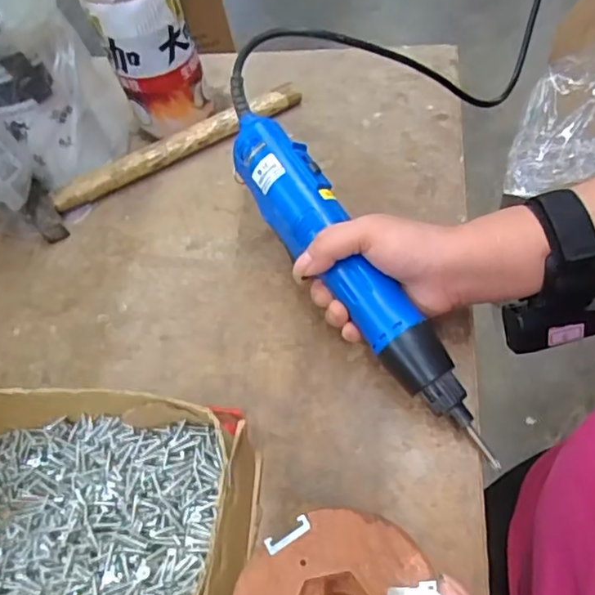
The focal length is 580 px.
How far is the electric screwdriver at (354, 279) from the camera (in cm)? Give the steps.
Opposite edges: (244, 113), (495, 469)
Real span parallel to the image plane ≈ 27.5 cm
Span in the image = sqrt((495 - 244)^2 + (469 - 113)^2) = 436 px
Depth = focal length * real span / span in the image = 580 * 27.5 / 436 = 36.6 cm
